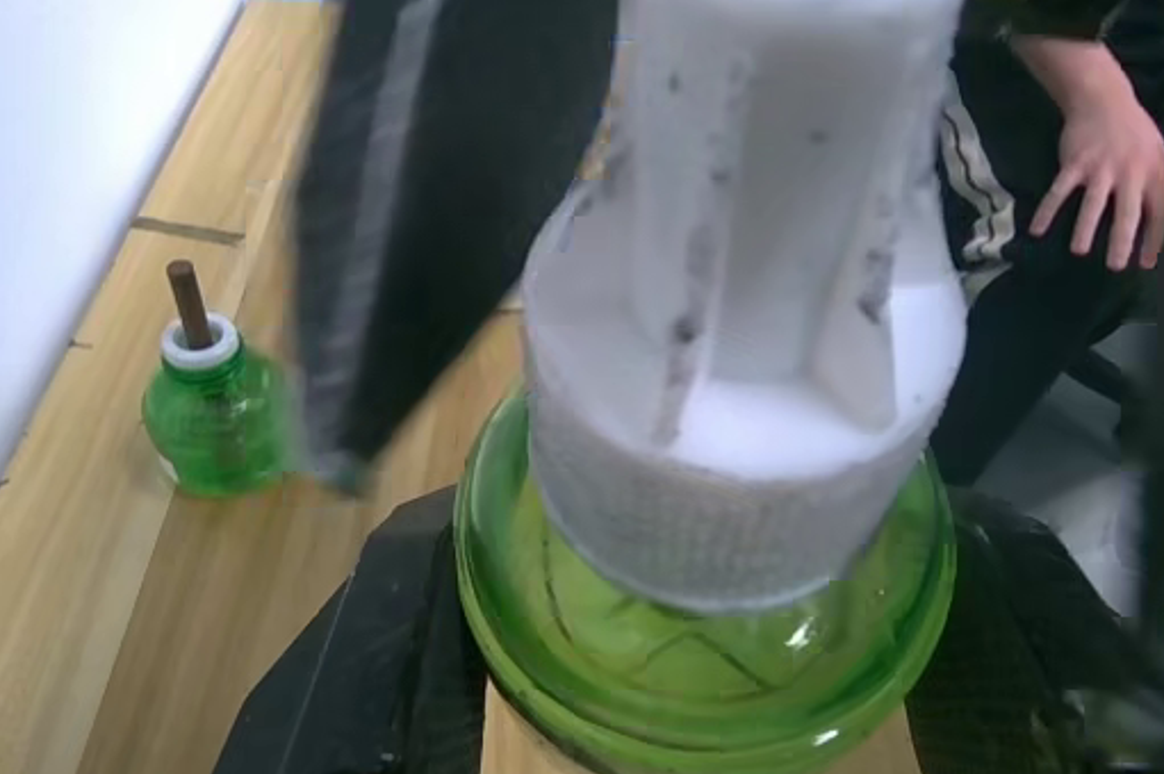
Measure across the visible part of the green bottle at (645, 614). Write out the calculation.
Real span ≈ 3.7 cm
Edge pixels: (462, 584), (925, 660)
Apparent span = √((925 − 462)² + (660 − 584)²) = 469 px
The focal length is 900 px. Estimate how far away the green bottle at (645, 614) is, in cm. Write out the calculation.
Depth = focal length × real span ÷ apparent span = 900 × 3.7 ÷ 469 = 7.1 cm
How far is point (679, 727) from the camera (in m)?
0.067
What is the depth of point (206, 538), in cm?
29.5
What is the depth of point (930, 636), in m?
0.069
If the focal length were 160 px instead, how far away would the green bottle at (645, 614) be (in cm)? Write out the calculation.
Depth = focal length × real span ÷ apparent span = 160 × 3.7 ÷ 469 = 1.3 cm
